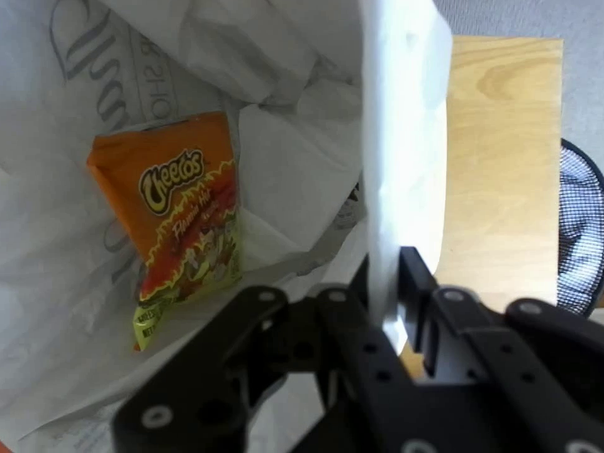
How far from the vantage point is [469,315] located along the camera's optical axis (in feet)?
0.39

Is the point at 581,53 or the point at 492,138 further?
the point at 581,53

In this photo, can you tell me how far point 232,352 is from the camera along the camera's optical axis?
102 mm

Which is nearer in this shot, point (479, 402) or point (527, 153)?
point (479, 402)

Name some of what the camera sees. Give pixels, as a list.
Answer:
- orange packet [181, 207]
- mesh basket [584, 233]

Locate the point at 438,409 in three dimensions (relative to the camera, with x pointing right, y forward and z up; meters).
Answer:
(0.024, 0.082, -0.033)

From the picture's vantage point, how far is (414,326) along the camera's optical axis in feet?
0.47

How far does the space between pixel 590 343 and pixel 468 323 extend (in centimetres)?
2.7

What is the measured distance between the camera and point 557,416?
0.248 feet

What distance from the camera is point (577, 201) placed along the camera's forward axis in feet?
2.73

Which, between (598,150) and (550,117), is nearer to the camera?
(550,117)

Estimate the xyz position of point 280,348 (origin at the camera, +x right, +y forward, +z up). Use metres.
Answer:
(-0.005, 0.104, -0.027)

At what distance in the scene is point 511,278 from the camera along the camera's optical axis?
0.48 metres

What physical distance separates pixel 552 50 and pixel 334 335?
18.98 inches

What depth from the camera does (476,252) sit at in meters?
0.47

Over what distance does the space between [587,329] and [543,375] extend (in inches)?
1.26

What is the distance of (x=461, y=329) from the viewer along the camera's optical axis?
10.9cm

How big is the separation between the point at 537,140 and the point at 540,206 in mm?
68
